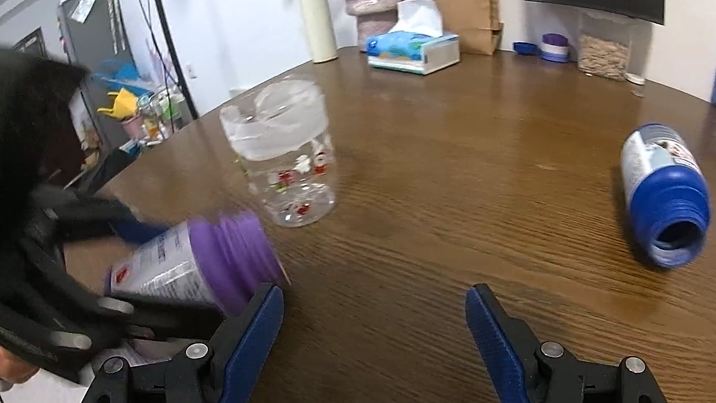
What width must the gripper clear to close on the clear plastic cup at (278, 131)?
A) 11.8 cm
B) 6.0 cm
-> B)
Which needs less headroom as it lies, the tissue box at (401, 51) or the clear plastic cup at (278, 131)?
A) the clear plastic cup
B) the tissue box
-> B)
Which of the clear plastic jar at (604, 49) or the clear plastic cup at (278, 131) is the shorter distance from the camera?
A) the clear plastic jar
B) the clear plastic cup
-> B)
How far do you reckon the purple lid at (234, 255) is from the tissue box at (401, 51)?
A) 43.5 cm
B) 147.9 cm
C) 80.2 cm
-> A)
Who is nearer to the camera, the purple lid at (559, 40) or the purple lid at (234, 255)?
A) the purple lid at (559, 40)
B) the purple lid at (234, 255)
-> B)
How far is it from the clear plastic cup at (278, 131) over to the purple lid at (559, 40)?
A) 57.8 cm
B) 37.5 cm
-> A)
